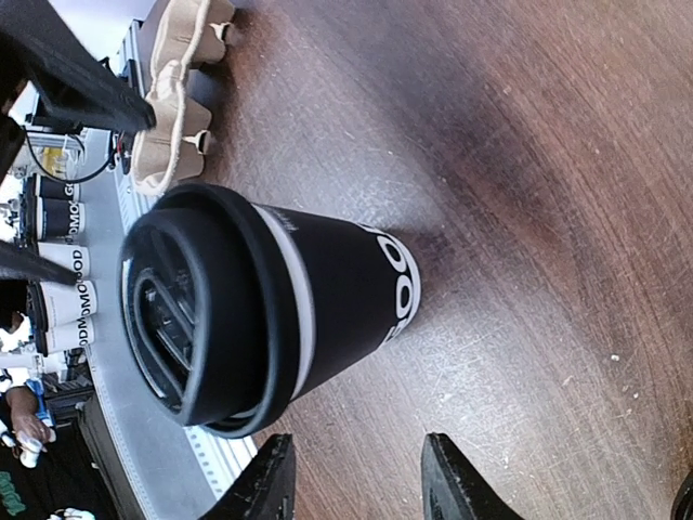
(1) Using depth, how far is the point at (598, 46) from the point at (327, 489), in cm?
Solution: 31.6
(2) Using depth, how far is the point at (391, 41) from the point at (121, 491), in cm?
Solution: 107.5
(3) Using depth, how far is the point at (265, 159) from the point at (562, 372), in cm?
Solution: 22.9
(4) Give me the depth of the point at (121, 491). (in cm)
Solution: 68.4
